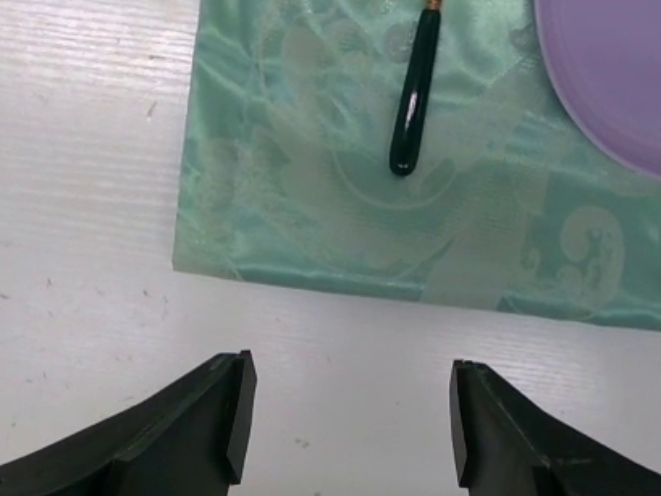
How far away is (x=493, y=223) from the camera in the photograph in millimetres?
349

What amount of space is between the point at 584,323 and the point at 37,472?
1.118ft

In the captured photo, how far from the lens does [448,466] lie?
39.9 centimetres

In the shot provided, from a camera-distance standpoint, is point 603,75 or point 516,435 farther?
point 603,75

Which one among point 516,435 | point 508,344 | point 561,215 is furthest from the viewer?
point 508,344

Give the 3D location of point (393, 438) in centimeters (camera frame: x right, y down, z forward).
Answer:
(4.0, 12.1, 39.2)

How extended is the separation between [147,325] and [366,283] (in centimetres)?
12.6

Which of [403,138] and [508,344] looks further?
[508,344]

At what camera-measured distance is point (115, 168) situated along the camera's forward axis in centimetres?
34.1

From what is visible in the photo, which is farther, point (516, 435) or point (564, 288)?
point (564, 288)

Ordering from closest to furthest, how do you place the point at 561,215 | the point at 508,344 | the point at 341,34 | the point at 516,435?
the point at 516,435 → the point at 341,34 → the point at 561,215 → the point at 508,344

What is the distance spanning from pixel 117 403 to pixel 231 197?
0.144 metres

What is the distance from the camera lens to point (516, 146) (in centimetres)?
34.2

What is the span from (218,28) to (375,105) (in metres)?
0.085

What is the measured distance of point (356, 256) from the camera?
35.0 centimetres

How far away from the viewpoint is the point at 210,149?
1.102ft

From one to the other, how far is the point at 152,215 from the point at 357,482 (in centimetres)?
20.9

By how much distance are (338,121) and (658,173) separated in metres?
0.179

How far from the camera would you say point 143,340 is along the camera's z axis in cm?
36.7

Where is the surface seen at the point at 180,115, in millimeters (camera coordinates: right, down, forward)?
(-76, -67, 335)

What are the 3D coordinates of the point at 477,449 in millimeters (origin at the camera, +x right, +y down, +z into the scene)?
(29, 39, 120)

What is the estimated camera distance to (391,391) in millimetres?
383

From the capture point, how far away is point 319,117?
335 millimetres
